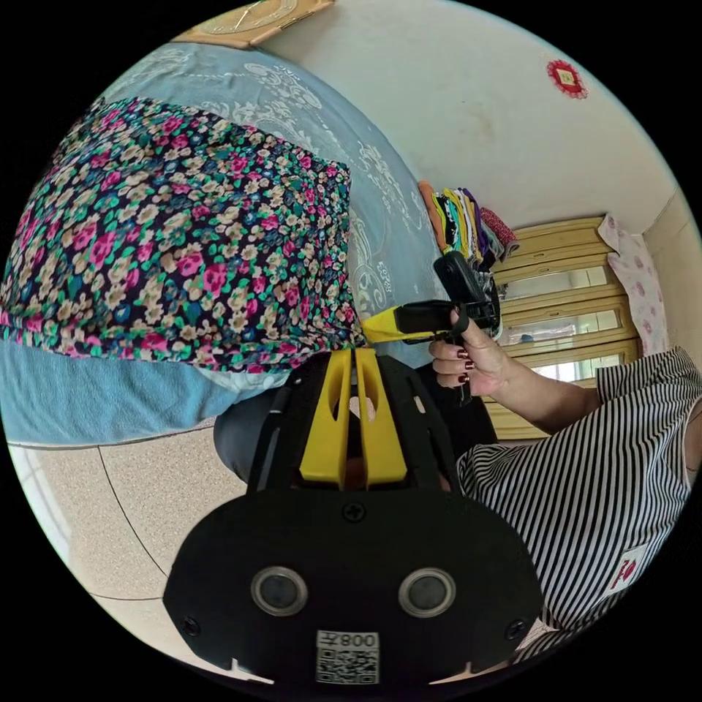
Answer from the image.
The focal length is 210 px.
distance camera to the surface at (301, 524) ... 4.3 centimetres
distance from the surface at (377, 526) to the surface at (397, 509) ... 0.7 centimetres
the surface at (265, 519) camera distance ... 4.3 centimetres
